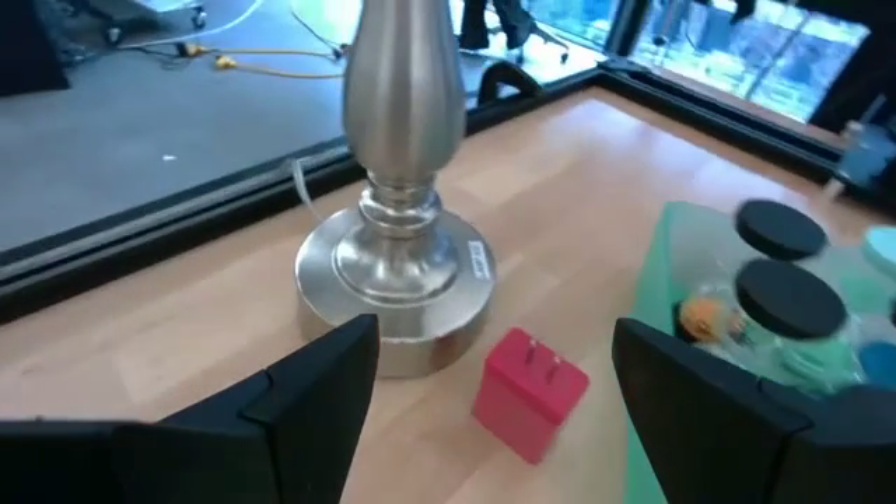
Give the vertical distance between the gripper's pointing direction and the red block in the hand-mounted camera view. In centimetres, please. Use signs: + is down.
7.2
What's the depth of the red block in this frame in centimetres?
20.9
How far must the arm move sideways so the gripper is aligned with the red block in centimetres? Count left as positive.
-2.7
